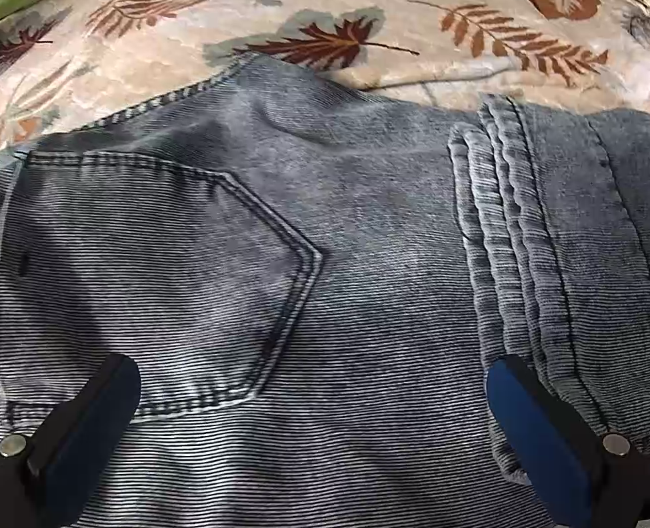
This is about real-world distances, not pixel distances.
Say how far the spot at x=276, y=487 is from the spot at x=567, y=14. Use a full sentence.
The estimated distance from the spot at x=567, y=14 to the spot at x=276, y=487 is 471 millimetres.
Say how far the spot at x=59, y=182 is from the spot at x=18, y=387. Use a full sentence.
The estimated distance from the spot at x=18, y=387 to the spot at x=59, y=182 is 82 millimetres.
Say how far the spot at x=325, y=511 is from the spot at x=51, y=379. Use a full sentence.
The estimated distance from the spot at x=51, y=379 to the spot at x=325, y=511 is 100 millimetres.
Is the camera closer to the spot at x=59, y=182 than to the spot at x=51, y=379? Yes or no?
No.
